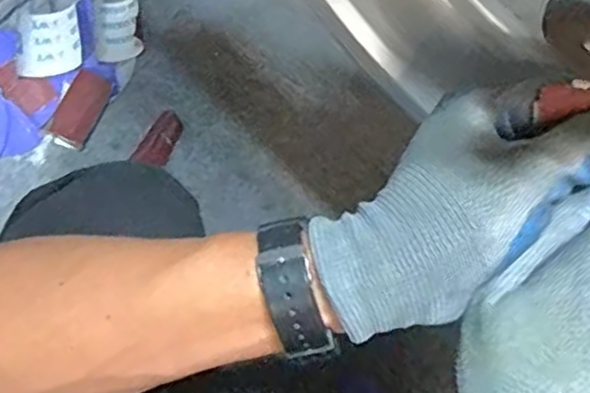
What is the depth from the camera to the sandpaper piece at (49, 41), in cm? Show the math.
Edge pixels: (49, 12), (49, 77)
Physical size parallel to the image plane ≈ 8.8 cm
Apparent size = 77 - 12 = 65 px
Focal length ≈ 680 px
Distance from the camera = focal length * physical size / apparent size = 680 * 8.8 / 65 = 92.1 cm
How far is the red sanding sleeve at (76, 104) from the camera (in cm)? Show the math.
Edge pixels: (100, 75), (61, 144)
Physical size parallel to the image plane ≈ 10.4 cm
Apparent size = sqrt((100 - 61)^2 + (144 - 75)^2) = 79 px
Distance from the camera = focal length * physical size / apparent size = 680 * 10.4 / 79 = 89.5 cm
